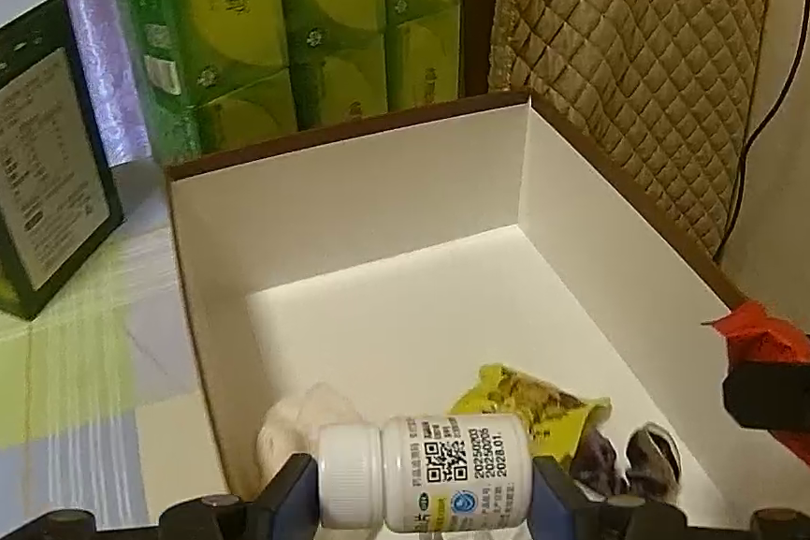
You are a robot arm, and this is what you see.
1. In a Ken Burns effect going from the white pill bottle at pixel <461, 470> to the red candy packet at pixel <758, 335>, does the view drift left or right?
right
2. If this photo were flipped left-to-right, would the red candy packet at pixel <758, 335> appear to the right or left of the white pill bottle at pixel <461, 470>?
left
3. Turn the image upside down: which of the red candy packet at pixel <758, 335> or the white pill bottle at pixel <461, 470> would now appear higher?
the white pill bottle
